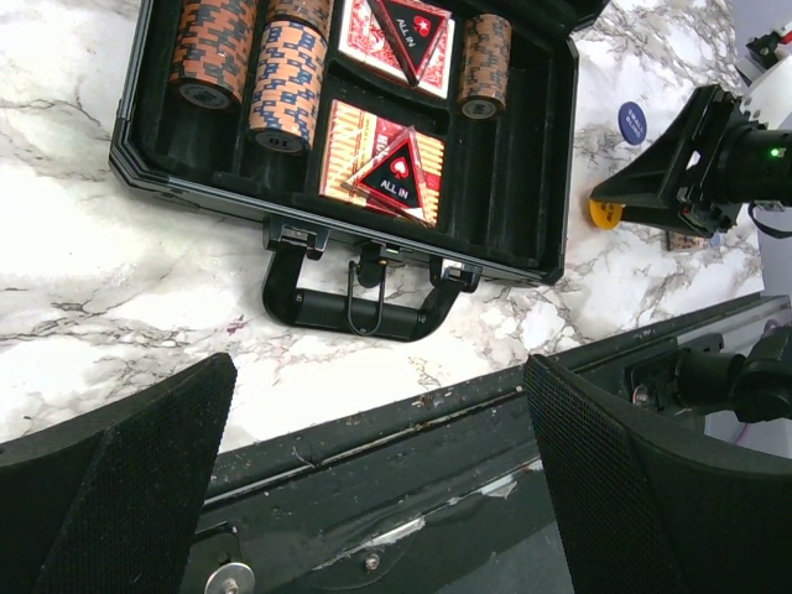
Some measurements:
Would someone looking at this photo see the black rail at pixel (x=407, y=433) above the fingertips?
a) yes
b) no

b

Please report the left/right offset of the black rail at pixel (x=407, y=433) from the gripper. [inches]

Right: 0.5 inches.

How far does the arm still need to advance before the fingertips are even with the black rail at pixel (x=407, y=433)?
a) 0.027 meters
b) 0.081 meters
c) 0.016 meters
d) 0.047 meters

b

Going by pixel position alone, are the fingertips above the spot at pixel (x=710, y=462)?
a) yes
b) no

a

